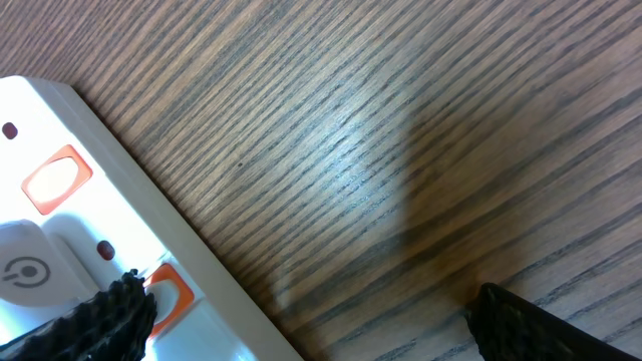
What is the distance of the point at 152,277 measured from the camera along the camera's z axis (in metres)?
0.105

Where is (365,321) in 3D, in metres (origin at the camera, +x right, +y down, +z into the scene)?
(0.016, 0.048, 0.109)

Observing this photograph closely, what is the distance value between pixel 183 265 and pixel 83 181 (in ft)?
0.146

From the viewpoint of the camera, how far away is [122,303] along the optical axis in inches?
3.14

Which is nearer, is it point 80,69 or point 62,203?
point 62,203

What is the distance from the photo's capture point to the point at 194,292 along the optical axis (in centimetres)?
10.5

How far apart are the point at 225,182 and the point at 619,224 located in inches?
4.74

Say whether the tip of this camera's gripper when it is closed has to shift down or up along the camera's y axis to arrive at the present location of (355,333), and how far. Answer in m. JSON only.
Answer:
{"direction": "down", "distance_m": 0.018}

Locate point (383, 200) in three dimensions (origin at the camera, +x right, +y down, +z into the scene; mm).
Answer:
(21, 7, 104)

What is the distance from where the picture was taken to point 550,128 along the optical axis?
9.0 centimetres

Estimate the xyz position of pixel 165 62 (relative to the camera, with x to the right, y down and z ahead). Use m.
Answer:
(-0.057, -0.043, 0.120)

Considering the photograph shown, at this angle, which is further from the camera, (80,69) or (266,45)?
(80,69)

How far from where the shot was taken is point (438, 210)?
0.100m

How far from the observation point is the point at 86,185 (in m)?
0.109

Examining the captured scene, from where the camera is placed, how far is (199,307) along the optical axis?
0.104 metres

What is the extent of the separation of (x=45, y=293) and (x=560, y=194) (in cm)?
14.2

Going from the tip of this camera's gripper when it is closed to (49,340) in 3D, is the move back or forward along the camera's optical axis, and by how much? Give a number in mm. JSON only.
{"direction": "back", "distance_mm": 34}

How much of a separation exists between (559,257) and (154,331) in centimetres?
12.5

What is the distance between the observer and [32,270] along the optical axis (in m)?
0.085

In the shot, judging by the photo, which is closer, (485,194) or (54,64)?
(485,194)

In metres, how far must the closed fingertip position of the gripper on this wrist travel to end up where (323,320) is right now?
0.023

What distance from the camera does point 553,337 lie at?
0.215ft

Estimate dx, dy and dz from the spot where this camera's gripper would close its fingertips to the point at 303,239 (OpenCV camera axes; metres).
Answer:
(-0.005, -0.014, 0.017)

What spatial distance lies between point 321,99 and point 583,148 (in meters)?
0.076

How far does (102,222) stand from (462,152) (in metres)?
0.117
